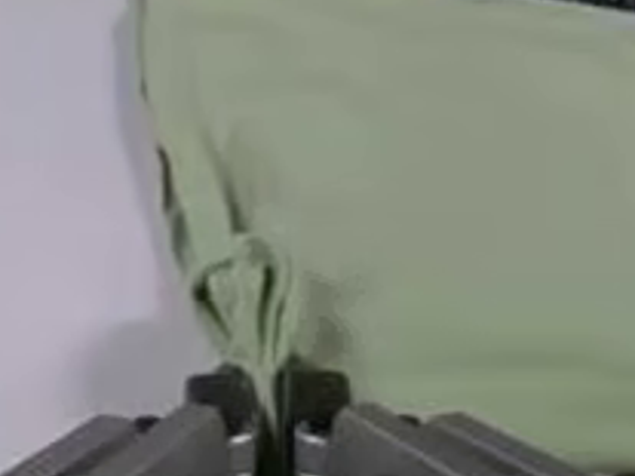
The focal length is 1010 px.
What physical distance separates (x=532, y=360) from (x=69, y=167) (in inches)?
5.89

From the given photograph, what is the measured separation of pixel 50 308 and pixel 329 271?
8.4 cm

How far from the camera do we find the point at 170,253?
0.963ft

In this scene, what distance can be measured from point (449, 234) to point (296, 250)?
1.96 inches

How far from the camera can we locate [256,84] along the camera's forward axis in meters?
0.37

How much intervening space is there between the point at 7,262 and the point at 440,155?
0.15 meters

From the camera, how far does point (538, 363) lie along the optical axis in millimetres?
298

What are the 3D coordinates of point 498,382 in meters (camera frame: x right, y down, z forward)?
(0.049, 0.039, 0.290)

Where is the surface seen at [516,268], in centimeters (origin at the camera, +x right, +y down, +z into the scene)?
(6.0, 0.9, 31.9)

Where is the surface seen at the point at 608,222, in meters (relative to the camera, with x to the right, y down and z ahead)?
(0.098, -0.006, 0.355)

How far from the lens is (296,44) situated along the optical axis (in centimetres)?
40.4

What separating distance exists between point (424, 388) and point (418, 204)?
6.9 cm

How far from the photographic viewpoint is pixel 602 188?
0.37 m

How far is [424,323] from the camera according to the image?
0.978 feet

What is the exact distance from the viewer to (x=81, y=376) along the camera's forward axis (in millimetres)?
251

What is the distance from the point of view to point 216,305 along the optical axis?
279mm

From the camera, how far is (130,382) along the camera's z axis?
0.25 meters
